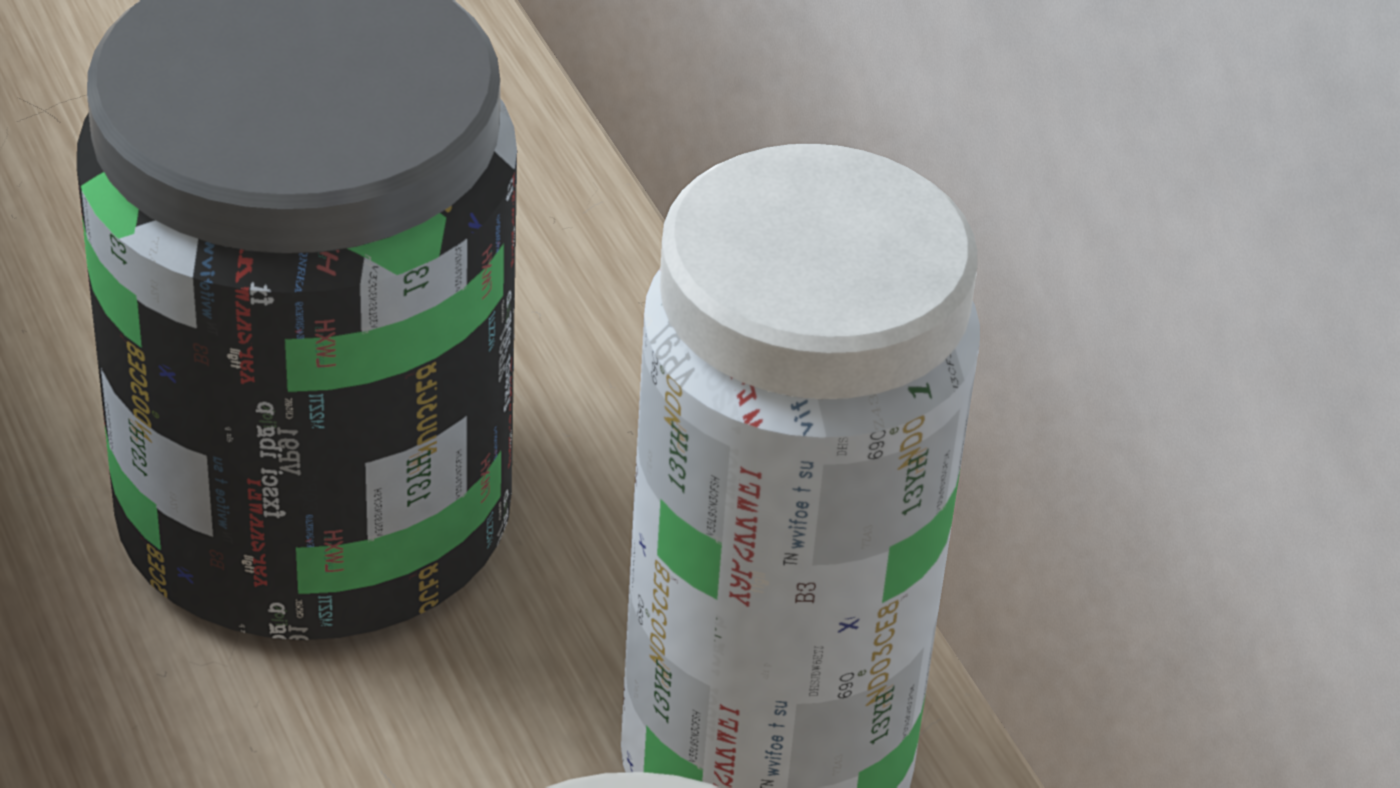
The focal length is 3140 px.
1. How long would a straight line from the jar at (302, 304) to the point at (181, 598) be in cm?
about 9.8 cm
2. Is the jar at (302, 304) more in the foreground than the point at (1138, 162)?
yep
3. Out of the point at (252, 606) and the point at (888, 323), which is closer in?
the point at (888, 323)
4. From where the camera stands, is the point at (725, 341) or the point at (181, 598) closer?
the point at (725, 341)
5. Does the point at (522, 304) fall at a range of less than 40 cm from the camera?
nope
